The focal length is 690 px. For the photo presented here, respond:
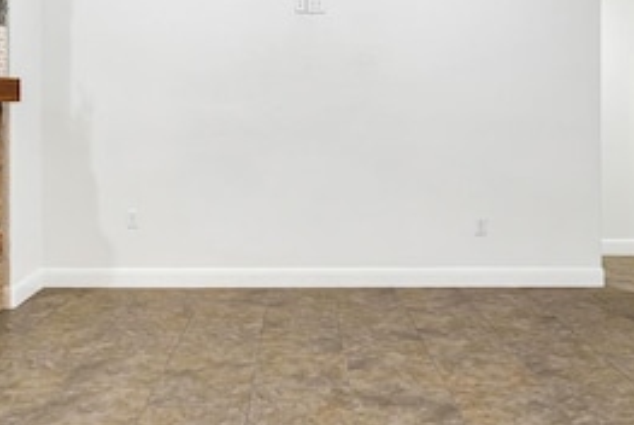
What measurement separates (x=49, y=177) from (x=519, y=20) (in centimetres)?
344

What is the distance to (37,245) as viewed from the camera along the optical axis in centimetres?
474

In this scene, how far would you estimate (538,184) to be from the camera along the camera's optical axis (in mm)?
4816

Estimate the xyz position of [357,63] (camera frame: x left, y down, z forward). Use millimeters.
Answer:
(-289, -1049, 4712)

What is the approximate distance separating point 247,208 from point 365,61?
132 centimetres

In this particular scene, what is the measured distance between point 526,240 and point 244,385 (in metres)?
2.51

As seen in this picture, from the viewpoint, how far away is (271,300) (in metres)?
4.56

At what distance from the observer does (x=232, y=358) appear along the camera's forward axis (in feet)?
11.6

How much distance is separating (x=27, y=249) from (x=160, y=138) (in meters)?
1.12

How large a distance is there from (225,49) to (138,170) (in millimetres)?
1028

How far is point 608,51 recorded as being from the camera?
5825 mm

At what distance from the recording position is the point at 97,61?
467cm

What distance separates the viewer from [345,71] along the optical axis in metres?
4.72

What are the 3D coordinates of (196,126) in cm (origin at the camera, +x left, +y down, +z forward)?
(83, -61, 474)

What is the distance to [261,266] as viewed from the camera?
486cm

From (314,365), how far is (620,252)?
3670 millimetres

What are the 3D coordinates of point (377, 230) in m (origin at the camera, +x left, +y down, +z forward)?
(-0.42, 0.10, 4.86)

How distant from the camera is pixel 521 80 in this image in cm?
473
